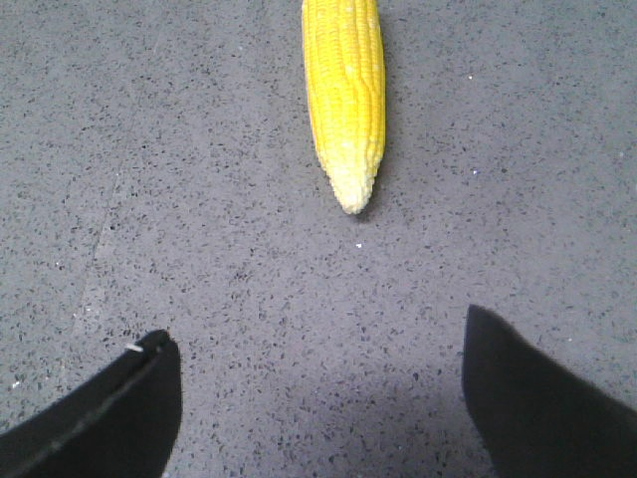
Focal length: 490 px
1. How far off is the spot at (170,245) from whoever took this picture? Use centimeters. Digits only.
27.8
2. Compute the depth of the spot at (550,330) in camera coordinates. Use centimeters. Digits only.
24.7
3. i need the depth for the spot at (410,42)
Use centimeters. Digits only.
36.0
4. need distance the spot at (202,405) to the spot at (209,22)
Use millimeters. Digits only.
282
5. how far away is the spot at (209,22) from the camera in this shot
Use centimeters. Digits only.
37.8
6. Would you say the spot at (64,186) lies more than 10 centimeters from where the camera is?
yes
